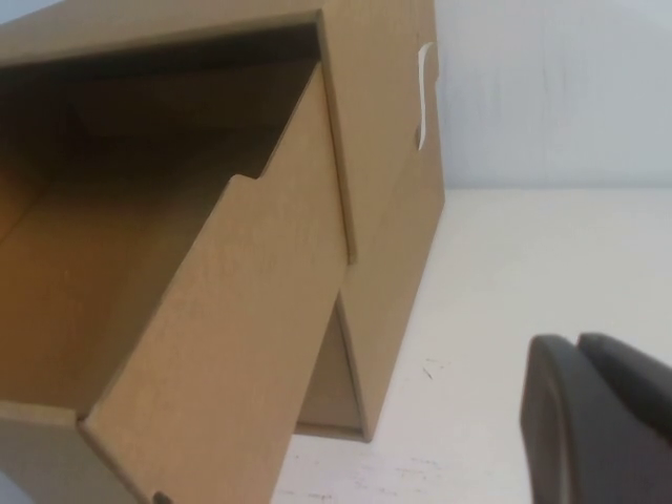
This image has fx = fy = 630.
camera to the point at (536, 56) longer than camera to the point at (362, 68)? (Y/N)
Y
Let me know the depth of the point at (439, 69). In centimeters, please.
Roughly 66.9 cm
Could you check which is nearer to the camera, the point at (604, 23) or the point at (435, 431)?
The point at (435, 431)
Estimate depth: the point at (275, 203). In centimeters, please.
Roughly 28.7 cm
